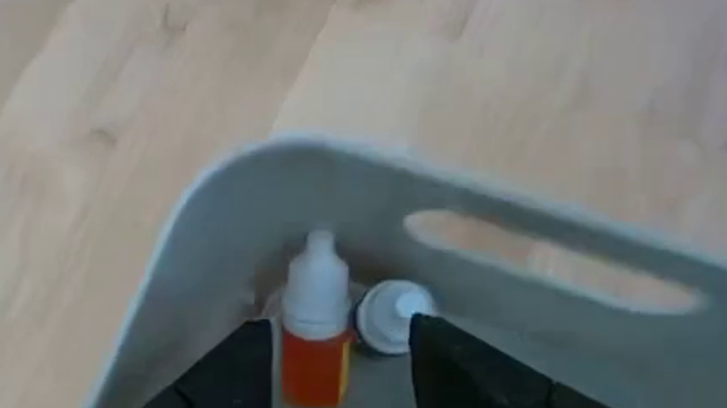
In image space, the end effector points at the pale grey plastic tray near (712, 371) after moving down.
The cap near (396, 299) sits four centimetres from the gripper's fingertips.
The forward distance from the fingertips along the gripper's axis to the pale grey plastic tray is two centimetres.
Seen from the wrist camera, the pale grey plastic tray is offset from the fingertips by ten centimetres right.
